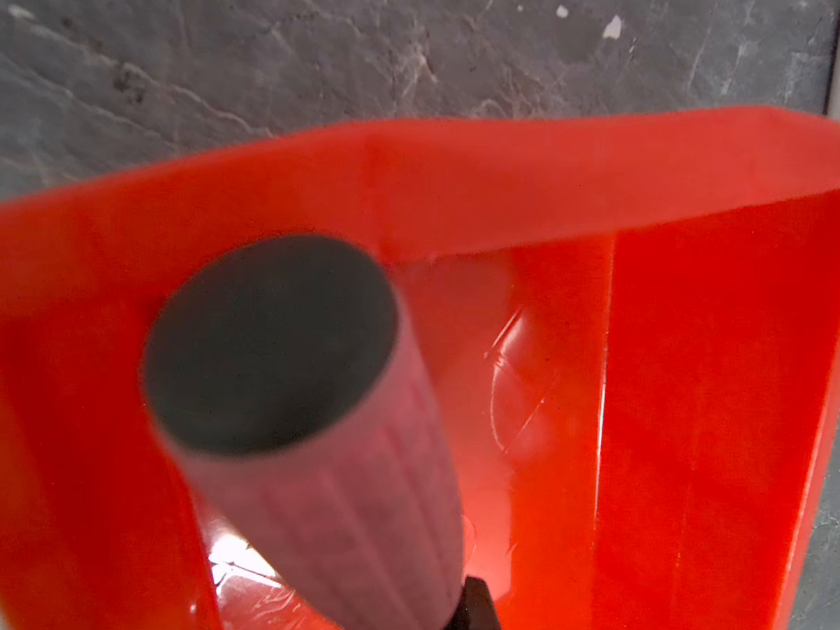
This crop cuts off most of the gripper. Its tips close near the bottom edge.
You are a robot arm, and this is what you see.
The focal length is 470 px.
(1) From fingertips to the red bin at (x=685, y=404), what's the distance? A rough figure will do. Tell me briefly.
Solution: The red bin lies roughly 8 cm from the fingertips.
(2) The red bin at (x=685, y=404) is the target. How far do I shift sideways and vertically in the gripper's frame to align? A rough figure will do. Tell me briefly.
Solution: It's 7 cm right and 2 cm up.
